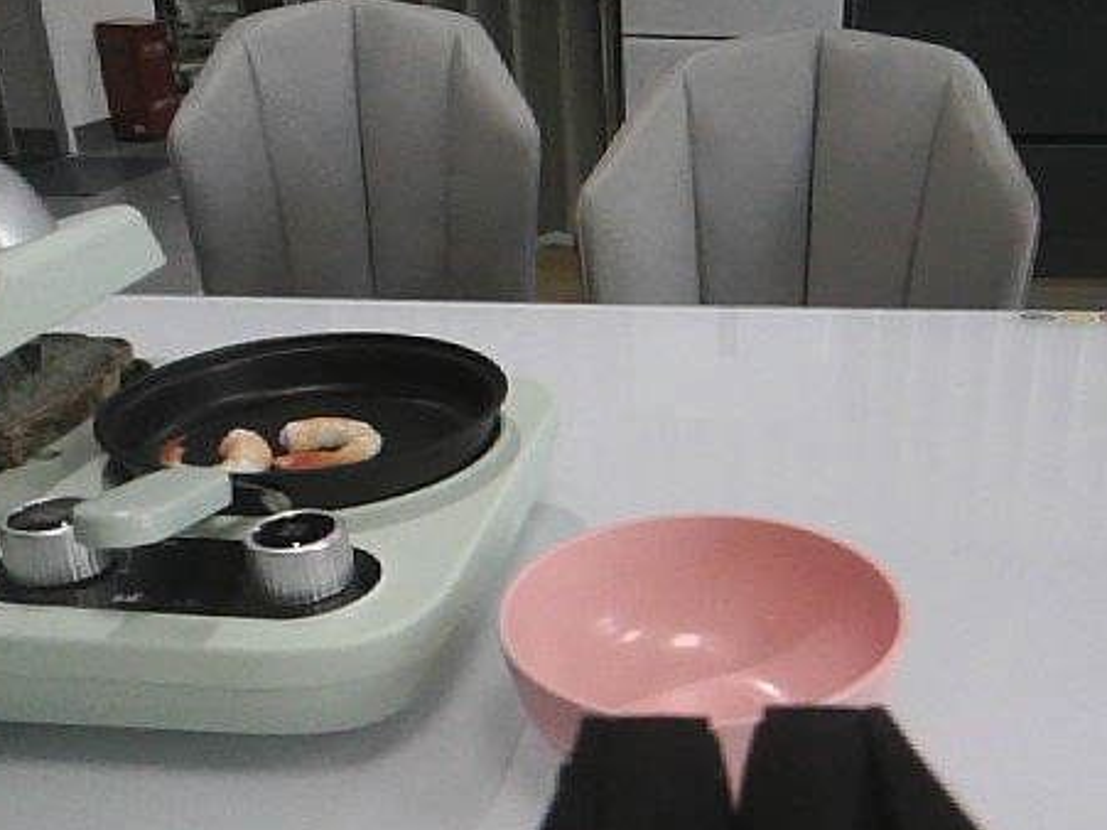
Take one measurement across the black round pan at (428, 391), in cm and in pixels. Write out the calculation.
Real size ≈ 16.2 cm
Opposite edges: (94, 421), (499, 421)
Size in pixels = 499 − 94 = 405 px
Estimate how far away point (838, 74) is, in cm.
131.2
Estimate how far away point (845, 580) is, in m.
0.42
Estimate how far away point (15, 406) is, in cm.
49.7
